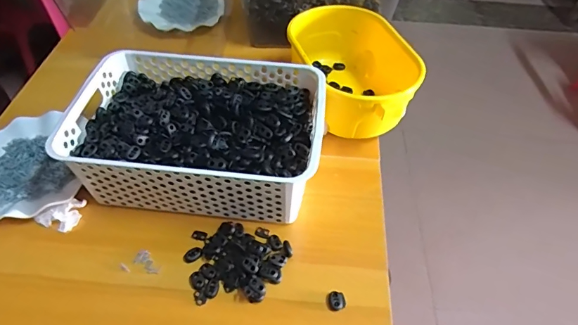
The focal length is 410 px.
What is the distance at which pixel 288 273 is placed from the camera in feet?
1.612

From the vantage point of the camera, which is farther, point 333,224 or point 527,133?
point 527,133

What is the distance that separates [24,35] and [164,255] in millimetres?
1118

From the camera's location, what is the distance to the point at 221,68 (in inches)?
22.99

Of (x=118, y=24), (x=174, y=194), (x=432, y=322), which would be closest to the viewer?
(x=174, y=194)

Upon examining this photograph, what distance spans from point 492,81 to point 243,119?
4.260 ft

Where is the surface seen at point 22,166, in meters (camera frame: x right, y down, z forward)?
(-0.372, 0.005, 0.577)

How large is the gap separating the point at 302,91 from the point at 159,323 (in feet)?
1.137

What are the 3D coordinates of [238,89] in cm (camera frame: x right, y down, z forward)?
(-7.2, -10.2, 58.0)

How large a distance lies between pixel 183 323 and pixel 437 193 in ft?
3.032

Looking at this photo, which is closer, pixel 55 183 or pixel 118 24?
pixel 55 183

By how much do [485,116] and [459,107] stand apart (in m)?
0.092

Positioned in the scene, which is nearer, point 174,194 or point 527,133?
point 174,194

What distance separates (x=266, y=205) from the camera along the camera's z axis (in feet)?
1.617

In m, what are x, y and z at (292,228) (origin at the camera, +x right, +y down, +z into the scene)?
(0.005, 0.086, 0.536)

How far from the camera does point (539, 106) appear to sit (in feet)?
4.813

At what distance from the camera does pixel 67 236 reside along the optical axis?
0.519m

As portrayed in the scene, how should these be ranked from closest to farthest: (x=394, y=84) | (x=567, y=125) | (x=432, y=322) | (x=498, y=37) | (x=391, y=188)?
(x=394, y=84) → (x=432, y=322) → (x=391, y=188) → (x=567, y=125) → (x=498, y=37)

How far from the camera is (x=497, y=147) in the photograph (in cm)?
140.7

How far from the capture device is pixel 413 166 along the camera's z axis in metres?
1.229

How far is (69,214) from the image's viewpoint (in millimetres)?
529

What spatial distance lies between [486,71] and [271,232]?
1.354 meters

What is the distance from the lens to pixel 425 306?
961 mm
